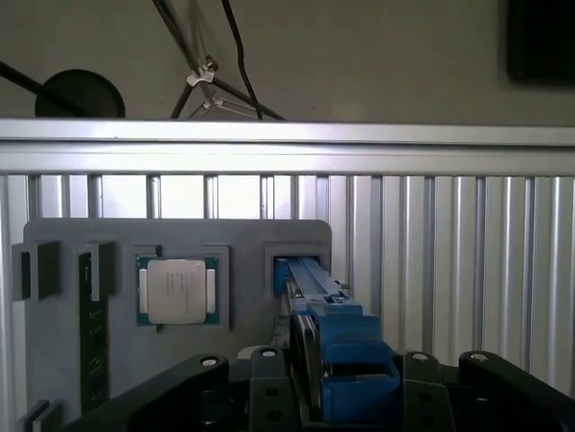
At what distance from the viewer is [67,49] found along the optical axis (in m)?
1.005

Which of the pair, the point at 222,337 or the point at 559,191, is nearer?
the point at 222,337

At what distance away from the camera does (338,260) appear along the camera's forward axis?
0.853 feet

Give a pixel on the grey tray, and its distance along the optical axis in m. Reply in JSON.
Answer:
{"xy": [243, 239], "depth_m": 0.243}

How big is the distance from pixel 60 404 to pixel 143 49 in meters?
1.037

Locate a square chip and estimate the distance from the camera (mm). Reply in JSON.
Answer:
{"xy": [176, 289], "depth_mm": 228}

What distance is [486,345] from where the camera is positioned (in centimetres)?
27.1

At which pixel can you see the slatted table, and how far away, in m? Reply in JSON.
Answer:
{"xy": [449, 234], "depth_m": 0.269}

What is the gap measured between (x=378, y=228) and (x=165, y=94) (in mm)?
947

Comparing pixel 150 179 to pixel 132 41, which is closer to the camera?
pixel 150 179

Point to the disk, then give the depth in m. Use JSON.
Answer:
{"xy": [335, 333], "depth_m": 0.112}

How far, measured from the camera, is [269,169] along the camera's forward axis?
25.4 cm

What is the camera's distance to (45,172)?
24.0cm

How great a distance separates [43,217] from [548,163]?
37.5cm

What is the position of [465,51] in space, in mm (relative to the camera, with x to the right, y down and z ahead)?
(567, -536, 1116)

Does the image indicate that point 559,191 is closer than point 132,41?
Yes

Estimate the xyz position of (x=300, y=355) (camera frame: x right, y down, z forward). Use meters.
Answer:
(0.005, 0.046, 0.123)

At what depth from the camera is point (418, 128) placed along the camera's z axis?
0.264 meters

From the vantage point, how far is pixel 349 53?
1.083 metres

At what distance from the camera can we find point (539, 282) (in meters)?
0.276

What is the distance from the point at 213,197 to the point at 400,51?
3.503ft
